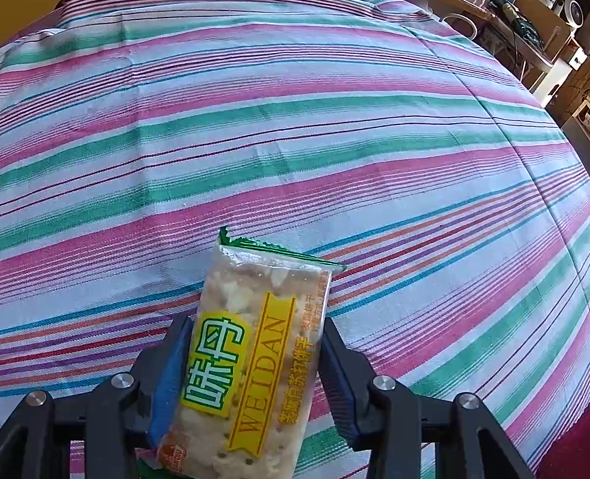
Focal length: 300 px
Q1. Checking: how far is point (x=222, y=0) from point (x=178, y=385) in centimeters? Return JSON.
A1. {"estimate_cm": 34.1}

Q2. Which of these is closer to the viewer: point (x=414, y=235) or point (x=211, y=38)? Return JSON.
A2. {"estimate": "point (x=414, y=235)"}

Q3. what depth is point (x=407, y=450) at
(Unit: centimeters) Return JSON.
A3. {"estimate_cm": 5.3}

